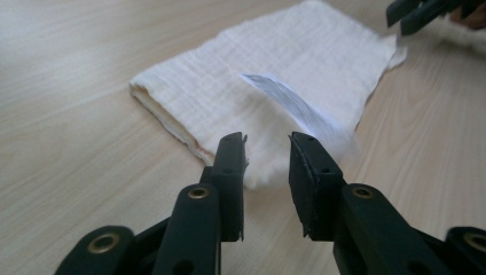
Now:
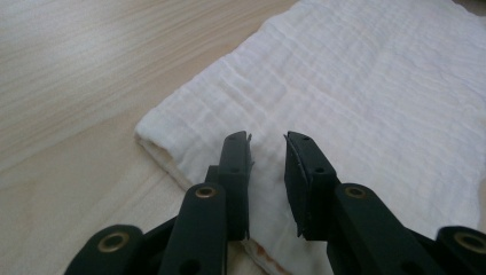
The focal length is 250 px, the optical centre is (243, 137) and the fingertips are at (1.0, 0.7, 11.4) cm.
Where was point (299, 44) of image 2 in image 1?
[241, 44]
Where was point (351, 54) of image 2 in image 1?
[277, 52]
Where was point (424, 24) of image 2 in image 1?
[340, 39]
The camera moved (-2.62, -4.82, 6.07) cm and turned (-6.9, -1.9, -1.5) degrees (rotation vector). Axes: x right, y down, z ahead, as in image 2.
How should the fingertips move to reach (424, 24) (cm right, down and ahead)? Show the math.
Same point in image 1: (340, 39)
Lens distortion: small
Without the rotation = (340, 39) rotated by (6.9, 1.9, 1.5) degrees = (359, 4)
Parallax in x = 359 - 424 = -65 px
Pixels from centre = 359 - 243 = 116 px
Depth = (focal length * move right - pixels from centre * move ahead) / parallax = (250 * (-2.62) - 116 * 6.07) / (-65) = (-655 - 704.12) / (-65) = -1359.12 / (-65) = 20.9 cm
Right of the camera ≈ 15.4 cm
Down from the camera ≈ -9.6 cm
From the fingertips = (right, down, depth) - fingertips = (15.4, -9.6, 20.9) - (1.0, 0.7, 11.4) = (14.4, -10.3, 9.5) cm
Would the fingertips close on that exact spot? no
